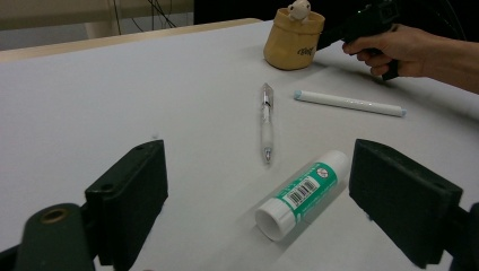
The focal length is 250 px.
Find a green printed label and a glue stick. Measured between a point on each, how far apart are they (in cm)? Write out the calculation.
Green printed label: pixel (306, 189), depth ≈ 17.7 cm
Glue stick: pixel (281, 211), depth ≈ 16.1 cm
Difference across the image ≈ 2.4 cm
Depth difference = 17.7 - 16.1 = 1.6 cm
Straight-line distance = √(difference across the image² + depth difference²) = √(2.4² + 1.6²) = 2.9 cm
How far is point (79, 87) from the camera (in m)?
0.288
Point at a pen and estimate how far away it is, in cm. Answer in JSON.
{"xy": [341, 102], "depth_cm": 31.9}
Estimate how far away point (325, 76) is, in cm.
40.3
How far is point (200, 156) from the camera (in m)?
0.225
